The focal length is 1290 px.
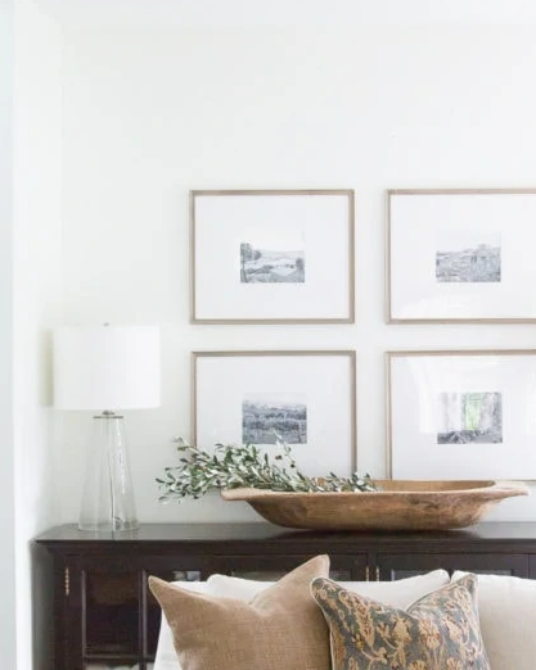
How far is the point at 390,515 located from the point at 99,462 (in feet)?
3.38

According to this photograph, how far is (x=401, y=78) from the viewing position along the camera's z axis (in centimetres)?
464

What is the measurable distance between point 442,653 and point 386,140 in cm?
221

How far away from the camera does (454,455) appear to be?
14.9 ft

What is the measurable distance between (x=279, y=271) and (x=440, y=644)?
1961mm

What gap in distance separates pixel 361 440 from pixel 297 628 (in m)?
1.61

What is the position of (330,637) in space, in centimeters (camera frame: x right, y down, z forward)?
(15, 71, 300)

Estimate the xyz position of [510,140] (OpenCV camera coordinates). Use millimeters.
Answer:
(867, -693, 4602)

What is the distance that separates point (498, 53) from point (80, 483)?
2142 mm

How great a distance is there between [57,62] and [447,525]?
2.14 meters

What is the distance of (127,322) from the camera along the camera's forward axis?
4.67m

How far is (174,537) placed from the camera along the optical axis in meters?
4.13

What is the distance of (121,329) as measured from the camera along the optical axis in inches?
166

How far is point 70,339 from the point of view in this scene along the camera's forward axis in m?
4.24

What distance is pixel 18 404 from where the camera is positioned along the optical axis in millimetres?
4153

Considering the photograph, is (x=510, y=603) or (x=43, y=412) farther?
(x=43, y=412)

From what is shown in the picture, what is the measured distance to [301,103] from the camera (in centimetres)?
466

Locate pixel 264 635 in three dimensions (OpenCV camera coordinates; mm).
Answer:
(-10, 709, 2993)

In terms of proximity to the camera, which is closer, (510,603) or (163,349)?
(510,603)

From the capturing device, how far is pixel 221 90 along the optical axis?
4.69 meters

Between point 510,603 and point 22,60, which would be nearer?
point 510,603
